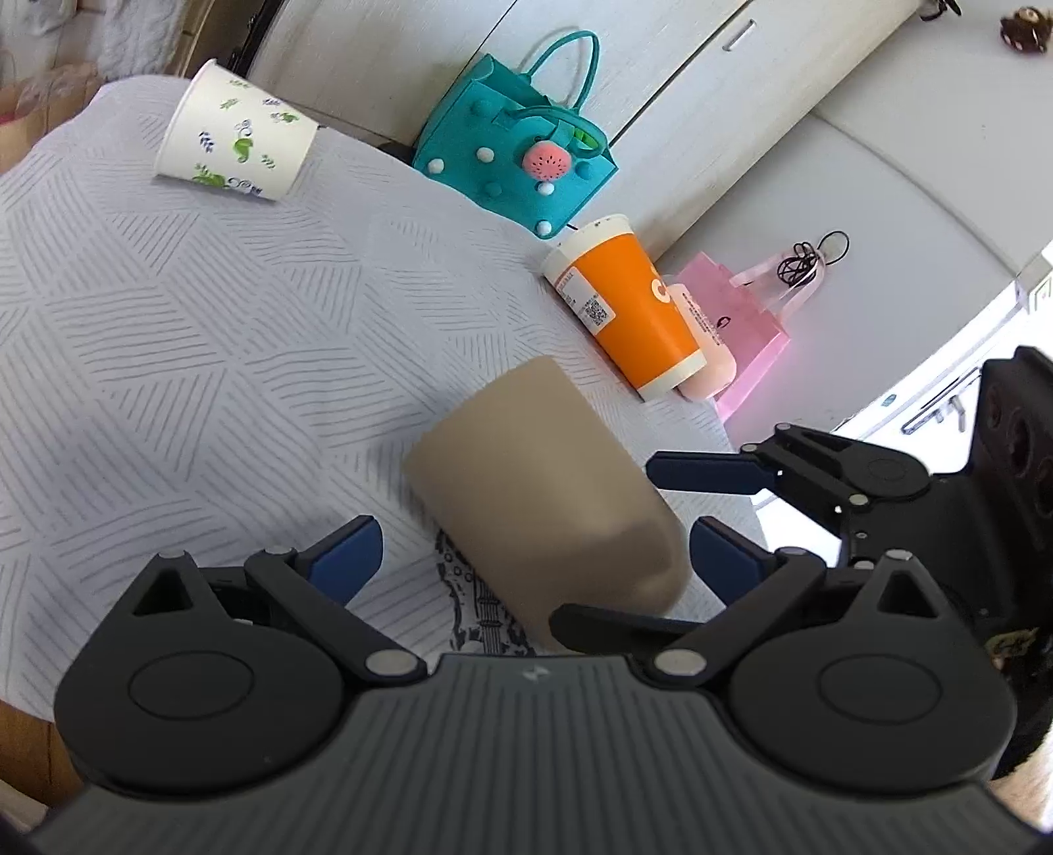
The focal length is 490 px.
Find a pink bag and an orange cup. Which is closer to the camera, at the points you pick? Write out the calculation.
Pink bag: at (751, 304), depth ≈ 90.5 cm
Orange cup: at (601, 268), depth ≈ 34.7 cm
Compare the depths: 34.7 < 90.5
Closer to the camera: orange cup
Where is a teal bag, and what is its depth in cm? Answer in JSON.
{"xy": [524, 155], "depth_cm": 69.3}
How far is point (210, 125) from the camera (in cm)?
17.3
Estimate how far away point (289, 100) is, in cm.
66.6
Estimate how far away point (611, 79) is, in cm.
79.0
